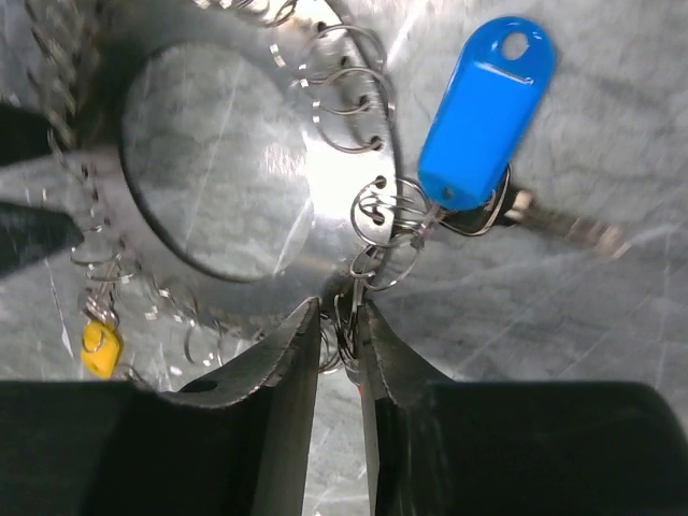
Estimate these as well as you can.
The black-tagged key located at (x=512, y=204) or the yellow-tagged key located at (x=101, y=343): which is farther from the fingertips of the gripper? The yellow-tagged key.
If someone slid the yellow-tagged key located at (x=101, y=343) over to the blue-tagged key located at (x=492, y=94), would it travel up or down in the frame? Up.
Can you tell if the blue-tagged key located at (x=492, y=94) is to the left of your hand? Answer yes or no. No.
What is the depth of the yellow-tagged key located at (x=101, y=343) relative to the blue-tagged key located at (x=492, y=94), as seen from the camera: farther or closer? Farther.
